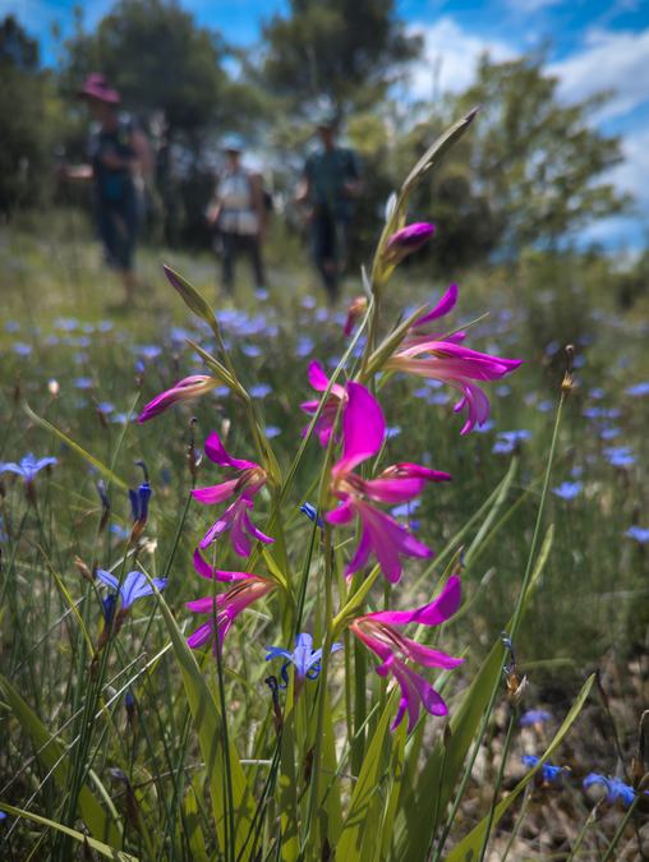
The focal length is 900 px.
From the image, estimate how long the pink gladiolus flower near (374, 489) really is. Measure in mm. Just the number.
50

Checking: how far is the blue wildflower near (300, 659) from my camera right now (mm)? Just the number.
262

